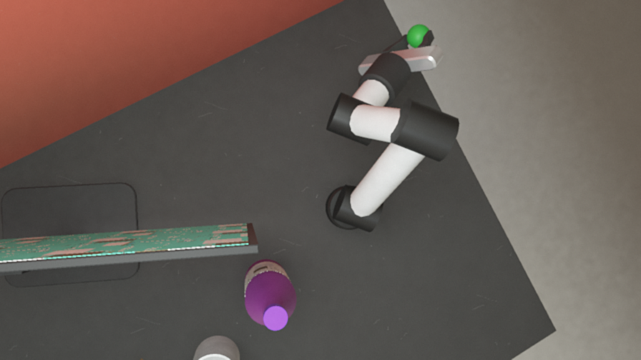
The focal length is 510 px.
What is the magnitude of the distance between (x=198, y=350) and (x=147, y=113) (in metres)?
0.42

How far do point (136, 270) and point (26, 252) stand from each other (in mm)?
400

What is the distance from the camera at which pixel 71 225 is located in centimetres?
88.5

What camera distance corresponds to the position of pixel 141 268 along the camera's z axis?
909mm

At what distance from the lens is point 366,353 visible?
96.4 cm

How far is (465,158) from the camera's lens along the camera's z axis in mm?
1005

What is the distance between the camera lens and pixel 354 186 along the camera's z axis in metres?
0.94

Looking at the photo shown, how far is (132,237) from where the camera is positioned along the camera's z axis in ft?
2.10

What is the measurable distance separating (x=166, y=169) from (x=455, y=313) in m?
0.61

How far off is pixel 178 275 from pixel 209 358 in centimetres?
15.9

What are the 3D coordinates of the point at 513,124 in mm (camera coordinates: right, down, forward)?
(764, -220, 2034)

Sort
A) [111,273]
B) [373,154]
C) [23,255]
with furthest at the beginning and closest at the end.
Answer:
[373,154] → [111,273] → [23,255]

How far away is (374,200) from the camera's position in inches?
31.14

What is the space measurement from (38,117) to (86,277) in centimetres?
29.7

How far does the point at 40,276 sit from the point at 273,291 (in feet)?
1.45

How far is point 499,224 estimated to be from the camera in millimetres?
1011

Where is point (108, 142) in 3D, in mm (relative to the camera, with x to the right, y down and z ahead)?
(-375, -66, 908)

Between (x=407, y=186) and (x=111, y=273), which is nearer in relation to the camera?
(x=111, y=273)

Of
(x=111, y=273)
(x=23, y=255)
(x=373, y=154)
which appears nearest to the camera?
(x=23, y=255)

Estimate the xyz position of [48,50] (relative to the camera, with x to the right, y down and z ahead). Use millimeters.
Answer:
(-295, -141, 557)

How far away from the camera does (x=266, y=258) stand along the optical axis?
0.94m

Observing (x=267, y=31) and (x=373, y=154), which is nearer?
(x=267, y=31)

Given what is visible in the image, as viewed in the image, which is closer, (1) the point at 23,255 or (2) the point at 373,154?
(1) the point at 23,255
